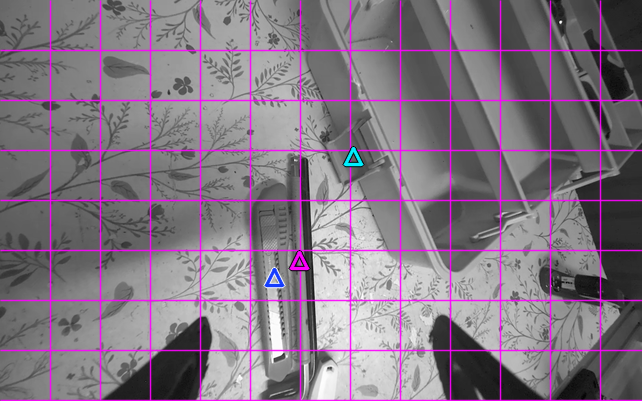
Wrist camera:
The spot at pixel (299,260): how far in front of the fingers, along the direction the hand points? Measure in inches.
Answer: 4.0
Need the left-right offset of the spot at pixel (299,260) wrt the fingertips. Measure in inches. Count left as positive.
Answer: 0.7
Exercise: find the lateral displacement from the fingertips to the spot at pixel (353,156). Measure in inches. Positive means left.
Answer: -1.4
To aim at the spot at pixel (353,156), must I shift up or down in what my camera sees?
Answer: up
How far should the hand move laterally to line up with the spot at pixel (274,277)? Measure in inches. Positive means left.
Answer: 1.6
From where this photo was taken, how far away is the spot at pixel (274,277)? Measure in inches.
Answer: 8.1
